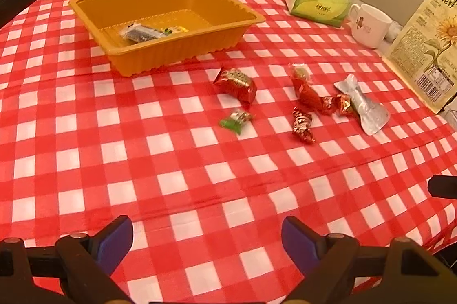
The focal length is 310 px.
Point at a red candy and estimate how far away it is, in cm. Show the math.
Location: (232, 81)
Opposite edges: (218, 73), (255, 95)
Size in the image = √((255 - 218)² + (95 - 73)²) = 43 px
Real size ≈ 5.9 cm
Depth = focal length · real size / size in the image = 310 · 5.9 / 43 = 42.5 cm
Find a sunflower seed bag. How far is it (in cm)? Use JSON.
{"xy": [452, 33], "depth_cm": 44.4}
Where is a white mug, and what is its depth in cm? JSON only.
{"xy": [370, 24], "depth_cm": 57.0}
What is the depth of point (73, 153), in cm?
32.7
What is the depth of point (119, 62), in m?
0.382
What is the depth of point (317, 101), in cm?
41.9
